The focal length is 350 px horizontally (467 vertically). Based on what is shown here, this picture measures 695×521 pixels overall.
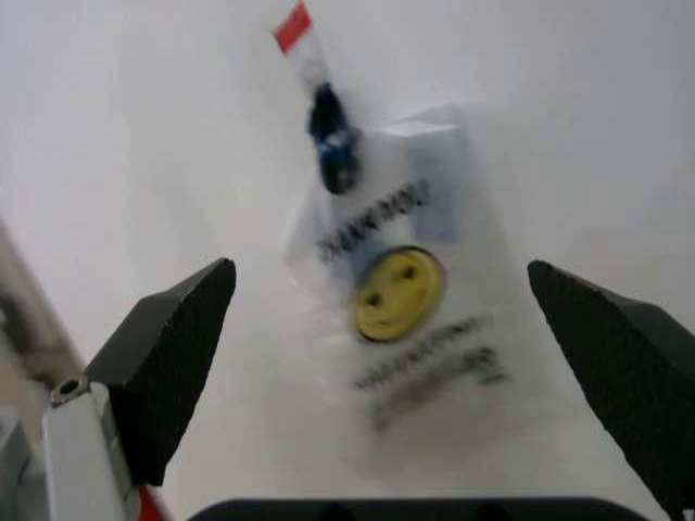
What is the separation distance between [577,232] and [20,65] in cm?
92.9

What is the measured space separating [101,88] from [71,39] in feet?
0.247

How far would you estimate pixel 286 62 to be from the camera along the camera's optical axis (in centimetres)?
44.7

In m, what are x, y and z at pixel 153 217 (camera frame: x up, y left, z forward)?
(0.063, 0.341, 0.633)

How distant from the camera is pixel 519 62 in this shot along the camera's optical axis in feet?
1.150

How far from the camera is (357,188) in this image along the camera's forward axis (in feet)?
1.469

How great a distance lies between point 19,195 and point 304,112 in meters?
0.760

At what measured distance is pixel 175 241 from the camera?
2.059ft

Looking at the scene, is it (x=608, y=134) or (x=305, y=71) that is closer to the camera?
(x=608, y=134)

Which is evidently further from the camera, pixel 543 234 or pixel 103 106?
pixel 103 106

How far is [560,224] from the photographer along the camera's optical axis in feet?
1.238

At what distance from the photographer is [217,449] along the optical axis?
2.540 feet

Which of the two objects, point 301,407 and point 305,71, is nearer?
point 305,71

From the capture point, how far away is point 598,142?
34.4 centimetres

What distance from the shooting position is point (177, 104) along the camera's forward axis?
535 millimetres

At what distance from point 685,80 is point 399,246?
0.956 feet

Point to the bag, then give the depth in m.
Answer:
[395, 288], 0.452 m

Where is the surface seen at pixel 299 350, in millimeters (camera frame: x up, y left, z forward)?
(-107, 72, 583)
